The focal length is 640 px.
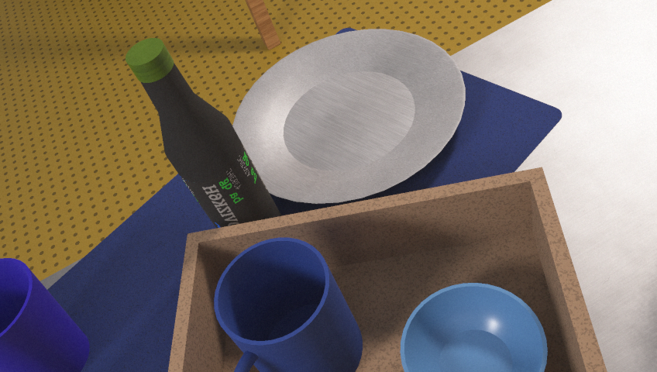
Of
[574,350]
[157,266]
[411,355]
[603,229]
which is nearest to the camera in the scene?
[574,350]

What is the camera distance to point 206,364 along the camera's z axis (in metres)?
0.519

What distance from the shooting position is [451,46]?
2.019 meters

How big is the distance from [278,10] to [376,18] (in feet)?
1.327

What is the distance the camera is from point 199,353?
51.0cm

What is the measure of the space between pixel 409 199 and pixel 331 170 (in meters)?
0.155

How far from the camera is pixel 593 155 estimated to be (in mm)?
589

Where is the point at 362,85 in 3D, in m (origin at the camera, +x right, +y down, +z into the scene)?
(0.038, -0.113, 0.725)

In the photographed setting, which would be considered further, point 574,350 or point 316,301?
point 316,301

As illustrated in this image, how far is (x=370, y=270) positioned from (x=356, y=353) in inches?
3.35

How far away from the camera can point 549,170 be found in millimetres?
592

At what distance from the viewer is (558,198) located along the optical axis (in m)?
0.571

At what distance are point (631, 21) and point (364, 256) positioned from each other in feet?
1.276

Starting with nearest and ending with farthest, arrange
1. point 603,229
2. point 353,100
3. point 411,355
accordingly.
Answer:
point 411,355
point 603,229
point 353,100

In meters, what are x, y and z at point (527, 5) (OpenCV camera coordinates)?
(0.631, -0.574, 2.046)

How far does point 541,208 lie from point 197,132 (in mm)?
269

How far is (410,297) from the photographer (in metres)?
0.545

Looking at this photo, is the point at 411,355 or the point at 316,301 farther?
the point at 316,301

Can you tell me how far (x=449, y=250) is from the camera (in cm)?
56.3

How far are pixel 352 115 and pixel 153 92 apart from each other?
10.61 inches

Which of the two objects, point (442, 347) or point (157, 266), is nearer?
point (442, 347)

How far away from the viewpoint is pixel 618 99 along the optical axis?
621 mm

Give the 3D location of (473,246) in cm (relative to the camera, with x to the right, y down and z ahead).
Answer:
(12.6, 5.3, 55.9)
